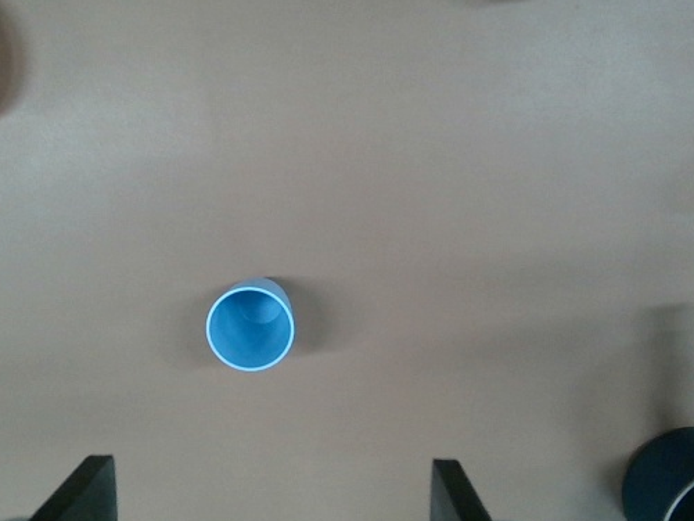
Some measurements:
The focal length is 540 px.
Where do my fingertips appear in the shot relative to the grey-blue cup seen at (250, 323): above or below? Below
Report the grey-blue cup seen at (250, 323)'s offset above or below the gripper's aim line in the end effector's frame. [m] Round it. Down: 0.04 meters
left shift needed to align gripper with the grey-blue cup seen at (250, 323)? Yep
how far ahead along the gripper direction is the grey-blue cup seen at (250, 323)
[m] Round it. 0.41 meters
